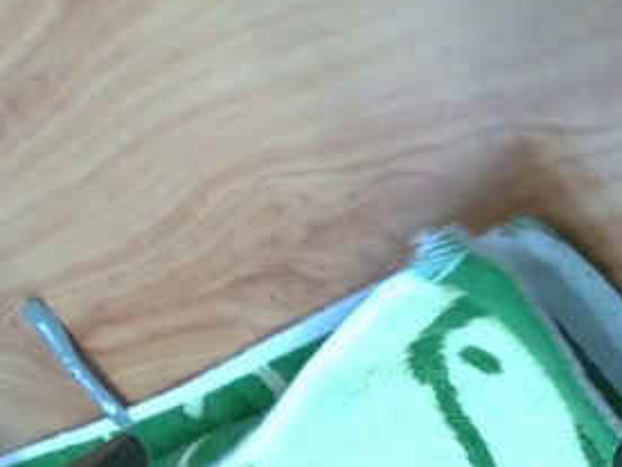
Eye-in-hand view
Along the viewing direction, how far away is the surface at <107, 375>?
Around 353 mm.
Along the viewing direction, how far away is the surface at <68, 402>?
Around 393 mm.
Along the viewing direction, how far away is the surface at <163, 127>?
Around 237 mm.
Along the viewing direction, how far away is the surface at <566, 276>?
Around 179 mm.
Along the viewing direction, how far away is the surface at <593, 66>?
Around 155 mm.
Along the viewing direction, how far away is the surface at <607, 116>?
Around 158 mm.
